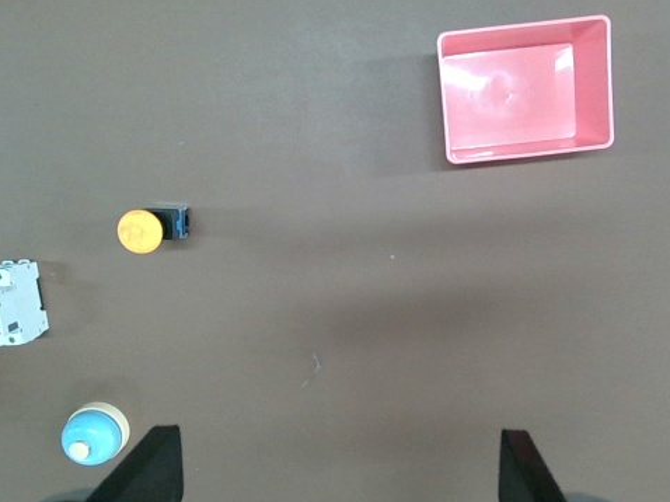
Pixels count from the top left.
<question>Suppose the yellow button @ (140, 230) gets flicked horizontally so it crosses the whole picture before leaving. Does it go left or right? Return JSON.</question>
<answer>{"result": "right"}</answer>
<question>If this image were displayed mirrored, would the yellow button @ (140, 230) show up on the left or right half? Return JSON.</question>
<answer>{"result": "right"}</answer>
